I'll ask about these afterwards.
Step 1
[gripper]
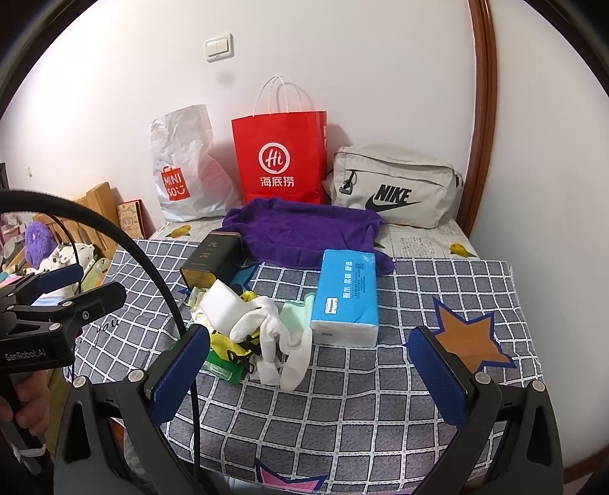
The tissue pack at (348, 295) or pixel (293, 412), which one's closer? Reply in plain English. Looking at pixel (293, 412) and the tissue pack at (348, 295), the camera sits closer to pixel (293, 412).
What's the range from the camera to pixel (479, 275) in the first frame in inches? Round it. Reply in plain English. In camera coordinates, pixel (479, 275) in the first frame has a depth of 15in.
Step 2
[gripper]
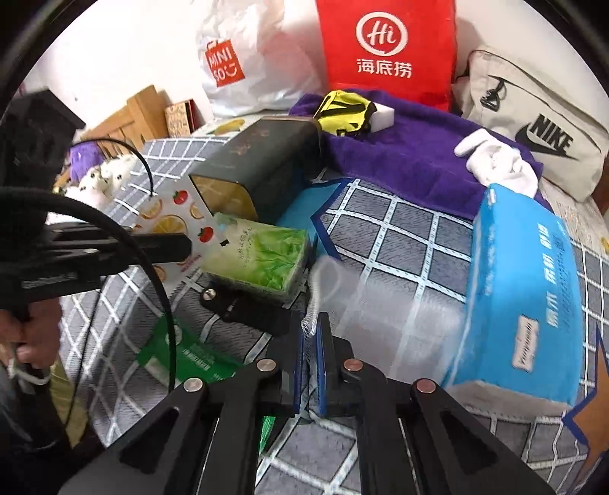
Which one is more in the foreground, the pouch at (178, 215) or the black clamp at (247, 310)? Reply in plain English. Between the pouch at (178, 215) and the black clamp at (247, 310), the one more in the foreground is the pouch.
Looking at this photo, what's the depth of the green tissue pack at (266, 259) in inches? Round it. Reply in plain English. Looking through the camera, the green tissue pack at (266, 259) is about 6in away.
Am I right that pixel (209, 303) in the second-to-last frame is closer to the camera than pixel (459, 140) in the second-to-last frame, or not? yes
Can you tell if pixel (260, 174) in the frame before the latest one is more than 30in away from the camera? no
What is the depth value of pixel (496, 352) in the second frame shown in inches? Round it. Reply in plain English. The z-distance from the camera to pixel (496, 352) in the second frame shown is 3in.
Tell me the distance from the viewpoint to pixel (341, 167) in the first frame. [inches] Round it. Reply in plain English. Measured from the camera, pixel (341, 167) in the first frame is 23in away.
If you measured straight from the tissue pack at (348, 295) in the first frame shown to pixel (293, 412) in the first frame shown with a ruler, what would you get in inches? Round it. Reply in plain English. The real-world distance between the tissue pack at (348, 295) in the first frame shown and pixel (293, 412) in the first frame shown is approximately 7in.
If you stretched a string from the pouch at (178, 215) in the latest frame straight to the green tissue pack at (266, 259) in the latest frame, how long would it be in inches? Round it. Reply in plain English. Between the pouch at (178, 215) in the latest frame and the green tissue pack at (266, 259) in the latest frame, the distance is 3in.
